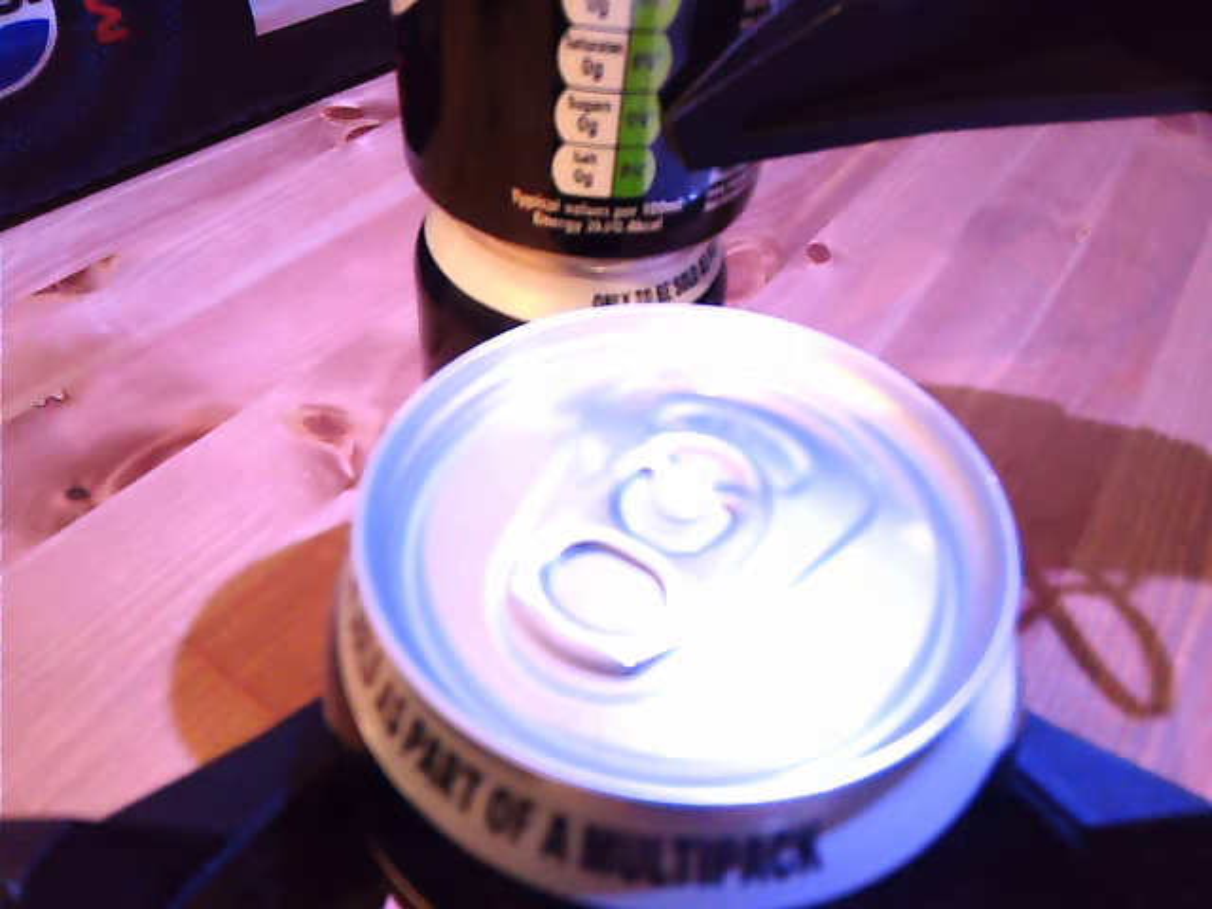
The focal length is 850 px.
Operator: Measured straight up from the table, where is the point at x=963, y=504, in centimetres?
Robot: 14.3 cm
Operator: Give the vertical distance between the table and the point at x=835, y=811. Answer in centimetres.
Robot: 14.2 cm
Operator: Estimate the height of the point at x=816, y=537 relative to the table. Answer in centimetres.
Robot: 13.9 cm
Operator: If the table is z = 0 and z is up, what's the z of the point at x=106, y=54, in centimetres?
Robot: 4.8 cm
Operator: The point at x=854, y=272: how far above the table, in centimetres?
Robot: 0.0 cm
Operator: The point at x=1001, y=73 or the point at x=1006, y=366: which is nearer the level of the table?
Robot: the point at x=1006, y=366
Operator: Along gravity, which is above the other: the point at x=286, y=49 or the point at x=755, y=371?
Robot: the point at x=755, y=371
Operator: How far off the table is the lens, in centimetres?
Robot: 20.5 cm
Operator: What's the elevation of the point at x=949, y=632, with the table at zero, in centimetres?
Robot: 14.1 cm
